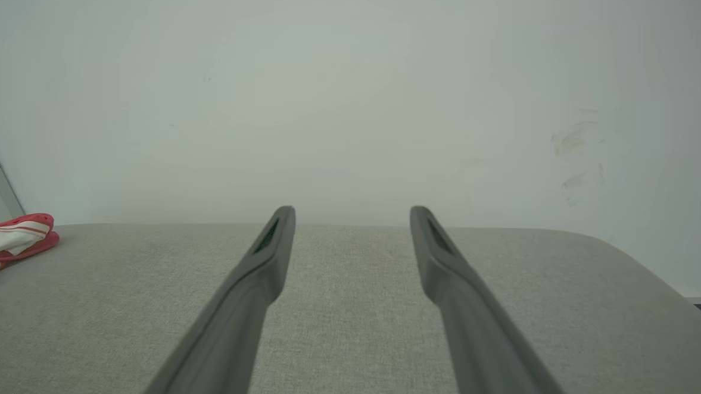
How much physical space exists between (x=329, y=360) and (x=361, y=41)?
528mm

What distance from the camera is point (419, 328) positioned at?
276 mm

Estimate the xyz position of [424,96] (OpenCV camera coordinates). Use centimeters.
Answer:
(14.5, -19.7, 56.9)

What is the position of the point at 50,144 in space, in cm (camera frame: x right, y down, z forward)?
(-74.2, -12.9, 68.2)

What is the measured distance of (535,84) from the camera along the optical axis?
0.546m

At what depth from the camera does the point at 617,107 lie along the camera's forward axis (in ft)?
1.795

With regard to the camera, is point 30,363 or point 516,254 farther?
point 516,254

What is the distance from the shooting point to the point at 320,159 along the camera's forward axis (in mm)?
631

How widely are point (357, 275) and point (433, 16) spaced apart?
1.560 feet

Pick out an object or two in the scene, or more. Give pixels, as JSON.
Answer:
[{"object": "garment", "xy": [4, 240]}]

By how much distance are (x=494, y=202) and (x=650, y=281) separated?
1.013 feet

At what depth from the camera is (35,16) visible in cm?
57.1

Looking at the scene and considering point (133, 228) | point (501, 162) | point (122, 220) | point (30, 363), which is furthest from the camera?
point (122, 220)

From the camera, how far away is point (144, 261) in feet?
1.302

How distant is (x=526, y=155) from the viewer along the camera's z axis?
592 mm

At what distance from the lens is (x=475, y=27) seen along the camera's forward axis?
0.521 metres

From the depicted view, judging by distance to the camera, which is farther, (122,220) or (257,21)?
(122,220)

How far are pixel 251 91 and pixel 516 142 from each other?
1.807 ft
